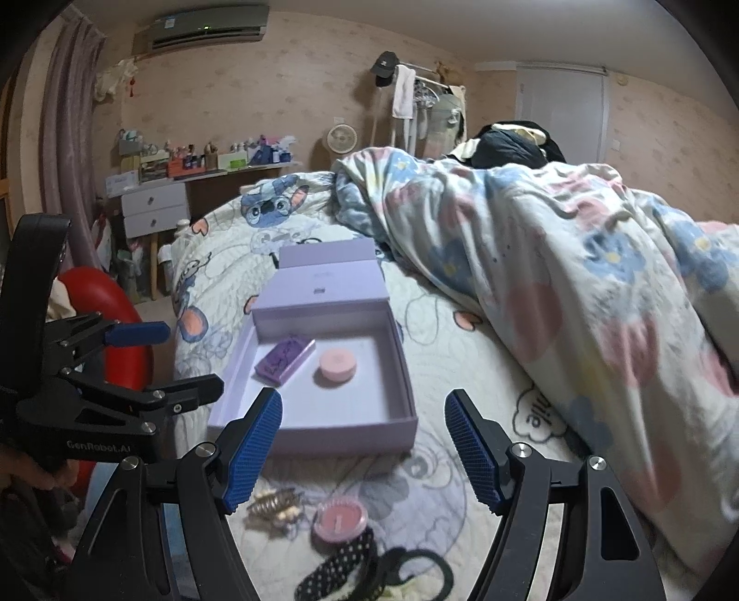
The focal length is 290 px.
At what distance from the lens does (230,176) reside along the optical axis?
60.42 inches

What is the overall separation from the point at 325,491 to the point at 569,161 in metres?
2.502

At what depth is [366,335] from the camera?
1.480 ft

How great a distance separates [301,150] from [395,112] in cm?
73.8

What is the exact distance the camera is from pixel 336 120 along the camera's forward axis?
1.759 metres

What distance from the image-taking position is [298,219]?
849mm

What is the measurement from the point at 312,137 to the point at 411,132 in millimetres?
707

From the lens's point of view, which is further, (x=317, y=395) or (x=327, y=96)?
(x=327, y=96)

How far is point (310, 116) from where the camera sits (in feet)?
5.457

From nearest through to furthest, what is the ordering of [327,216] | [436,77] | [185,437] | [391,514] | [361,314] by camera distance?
[391,514]
[185,437]
[361,314]
[327,216]
[436,77]

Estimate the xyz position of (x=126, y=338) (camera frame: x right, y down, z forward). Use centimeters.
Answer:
(-18.4, 1.8, 16.4)

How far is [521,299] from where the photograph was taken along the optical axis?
15.25 inches

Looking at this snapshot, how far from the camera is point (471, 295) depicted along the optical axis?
0.505 metres

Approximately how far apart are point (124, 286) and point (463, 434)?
1893 mm

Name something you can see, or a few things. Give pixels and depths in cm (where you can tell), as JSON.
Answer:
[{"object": "black polka-dot band", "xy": [342, 566]}, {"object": "hair clip", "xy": [272, 506], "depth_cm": 21.3}]

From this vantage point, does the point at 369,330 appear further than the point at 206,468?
Yes

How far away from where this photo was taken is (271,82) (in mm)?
1409

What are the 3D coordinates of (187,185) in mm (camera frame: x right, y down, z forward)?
(-989, -730, 1253)
